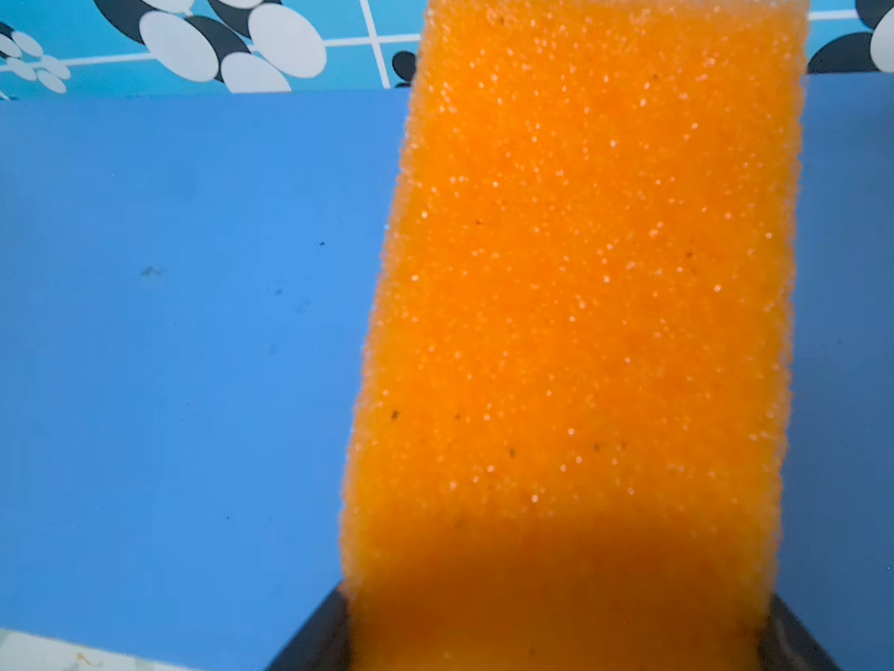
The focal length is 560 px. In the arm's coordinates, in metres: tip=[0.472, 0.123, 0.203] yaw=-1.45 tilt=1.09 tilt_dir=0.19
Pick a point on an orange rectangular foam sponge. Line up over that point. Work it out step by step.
Orange rectangular foam sponge: at (560, 524)
Where the gripper would land: (532, 607)
Offset right in the image ≈ 0.007 m
Offset up in the image ≈ 0.007 m
Image right, in the arm's axes = (cos(yaw), sin(yaw)) = (cos(-1.45), sin(-1.45)) = (0.121, -0.993)
Image up, in the arm's axes = (-sin(yaw), cos(yaw)) = (0.993, 0.121)
Move = offset right × image right + offset up × image up = 0.007 × (0.121, -0.993) + 0.007 × (0.993, 0.121) = (0.008, -0.006) m
Goal = tip + move = (0.472, 0.123) + (0.008, -0.006) = (0.480, 0.117) m
Distance to move = √(0.008² + (-0.006)²) = 0.010 m
Lined up before moving (within 0.02 m)? 0.010 < 0.02, so yes
